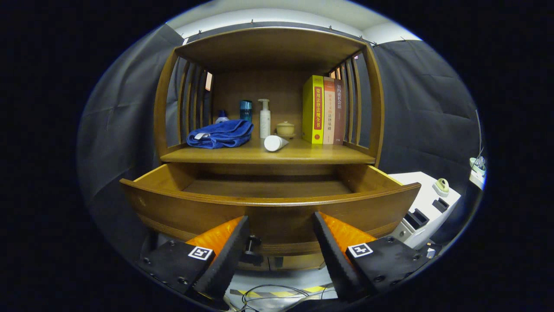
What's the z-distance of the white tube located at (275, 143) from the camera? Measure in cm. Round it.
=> Depth: 31 centimetres.
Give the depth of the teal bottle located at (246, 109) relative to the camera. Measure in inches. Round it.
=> 20 inches from the camera.
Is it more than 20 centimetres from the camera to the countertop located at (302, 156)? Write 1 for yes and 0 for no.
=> 1
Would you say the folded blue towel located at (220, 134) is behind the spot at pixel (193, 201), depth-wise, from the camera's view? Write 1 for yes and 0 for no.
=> 1
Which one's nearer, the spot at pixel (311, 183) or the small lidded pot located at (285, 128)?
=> the spot at pixel (311, 183)
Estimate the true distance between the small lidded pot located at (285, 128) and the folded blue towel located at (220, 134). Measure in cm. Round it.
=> About 25 centimetres apart.
